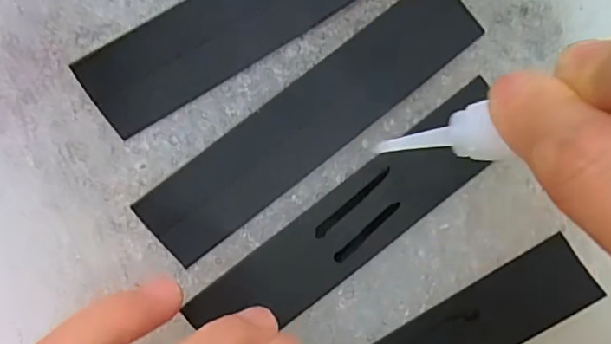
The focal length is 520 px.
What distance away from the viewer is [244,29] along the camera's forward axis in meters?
0.171

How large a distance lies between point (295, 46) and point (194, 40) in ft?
0.106

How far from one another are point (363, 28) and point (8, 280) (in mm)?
139

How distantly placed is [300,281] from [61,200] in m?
0.080

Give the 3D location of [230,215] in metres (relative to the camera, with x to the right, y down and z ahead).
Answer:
(-0.024, 0.014, 0.167)

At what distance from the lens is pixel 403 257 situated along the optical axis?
0.579 feet

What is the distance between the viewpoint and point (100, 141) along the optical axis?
163 mm

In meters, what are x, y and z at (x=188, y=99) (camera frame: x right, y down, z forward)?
(-0.037, -0.023, 0.168)

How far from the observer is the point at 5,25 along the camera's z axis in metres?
0.162

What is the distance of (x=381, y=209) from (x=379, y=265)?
0.063 ft

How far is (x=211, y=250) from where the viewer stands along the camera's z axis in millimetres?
166

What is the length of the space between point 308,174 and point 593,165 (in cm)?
9.4

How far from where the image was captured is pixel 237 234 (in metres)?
0.168

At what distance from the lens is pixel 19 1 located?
16.3 centimetres

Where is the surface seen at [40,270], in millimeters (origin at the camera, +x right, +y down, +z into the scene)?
(-83, 31, 158)

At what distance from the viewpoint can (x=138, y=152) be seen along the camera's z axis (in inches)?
6.50

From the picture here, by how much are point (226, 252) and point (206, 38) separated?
68 mm

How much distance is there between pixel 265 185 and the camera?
0.557 feet
